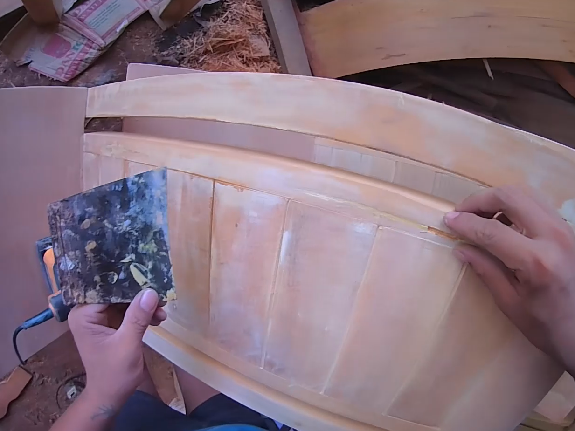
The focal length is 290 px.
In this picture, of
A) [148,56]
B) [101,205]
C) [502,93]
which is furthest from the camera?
[502,93]

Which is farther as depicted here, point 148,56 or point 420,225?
point 148,56

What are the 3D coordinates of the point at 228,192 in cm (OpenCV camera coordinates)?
(-5.3, -2.1, 25.6)

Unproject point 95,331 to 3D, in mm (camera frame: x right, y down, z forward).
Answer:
(-150, 84, 172)

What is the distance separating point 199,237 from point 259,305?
92 millimetres

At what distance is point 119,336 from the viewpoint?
17.8 cm

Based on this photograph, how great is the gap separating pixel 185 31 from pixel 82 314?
0.92 m

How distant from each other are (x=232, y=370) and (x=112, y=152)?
0.33 metres

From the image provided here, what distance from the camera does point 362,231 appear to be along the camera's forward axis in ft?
0.71

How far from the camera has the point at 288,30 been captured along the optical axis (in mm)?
881

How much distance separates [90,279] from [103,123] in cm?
72.9

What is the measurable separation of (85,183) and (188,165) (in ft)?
0.82

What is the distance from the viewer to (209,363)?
33.5cm

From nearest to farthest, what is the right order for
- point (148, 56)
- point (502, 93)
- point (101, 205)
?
1. point (101, 205)
2. point (148, 56)
3. point (502, 93)

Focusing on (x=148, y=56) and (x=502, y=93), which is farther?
(x=502, y=93)

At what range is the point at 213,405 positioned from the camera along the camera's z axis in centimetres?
44.7

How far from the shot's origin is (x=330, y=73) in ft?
3.46

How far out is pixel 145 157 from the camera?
29.8 cm

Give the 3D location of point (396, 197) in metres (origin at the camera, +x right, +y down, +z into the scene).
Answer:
(0.079, -0.014, 0.199)

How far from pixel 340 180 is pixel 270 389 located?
0.853 ft

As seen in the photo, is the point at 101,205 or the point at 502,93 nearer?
the point at 101,205

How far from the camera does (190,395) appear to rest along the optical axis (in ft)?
1.62

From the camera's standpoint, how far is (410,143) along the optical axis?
18.7 centimetres
